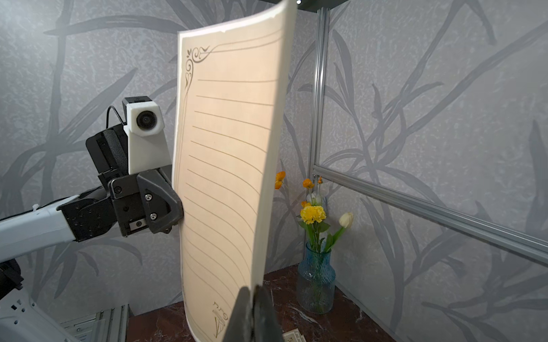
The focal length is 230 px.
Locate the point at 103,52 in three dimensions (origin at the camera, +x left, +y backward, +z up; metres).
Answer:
(0.452, -0.548, 0.292)

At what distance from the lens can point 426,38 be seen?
0.582 meters

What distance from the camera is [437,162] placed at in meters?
0.595

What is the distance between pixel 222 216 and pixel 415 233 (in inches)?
26.33

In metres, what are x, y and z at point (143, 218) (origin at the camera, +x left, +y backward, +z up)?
(0.157, -0.257, -0.053)

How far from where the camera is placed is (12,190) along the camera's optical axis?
51.4 centimetres

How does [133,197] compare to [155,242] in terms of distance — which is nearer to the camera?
[133,197]

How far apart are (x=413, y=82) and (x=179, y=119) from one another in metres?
0.637

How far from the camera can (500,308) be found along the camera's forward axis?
533mm

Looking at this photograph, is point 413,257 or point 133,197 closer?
point 133,197

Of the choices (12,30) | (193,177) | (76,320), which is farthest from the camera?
(76,320)

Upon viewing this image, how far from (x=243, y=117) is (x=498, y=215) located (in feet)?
2.052

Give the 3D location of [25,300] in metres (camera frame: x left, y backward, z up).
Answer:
(0.432, -0.353, -0.210)

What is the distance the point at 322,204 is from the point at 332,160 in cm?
17.4

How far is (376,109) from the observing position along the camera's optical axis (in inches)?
28.02

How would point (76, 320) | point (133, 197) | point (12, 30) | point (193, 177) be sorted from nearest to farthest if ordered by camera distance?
1. point (193, 177)
2. point (133, 197)
3. point (12, 30)
4. point (76, 320)

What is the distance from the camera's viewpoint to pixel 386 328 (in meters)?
0.741

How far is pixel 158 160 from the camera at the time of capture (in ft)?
0.868

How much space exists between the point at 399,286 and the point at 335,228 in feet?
0.854

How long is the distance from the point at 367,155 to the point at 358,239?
27.8 centimetres

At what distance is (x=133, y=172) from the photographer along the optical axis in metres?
0.252

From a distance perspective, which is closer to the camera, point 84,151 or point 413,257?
point 84,151

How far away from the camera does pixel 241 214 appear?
0.135 metres
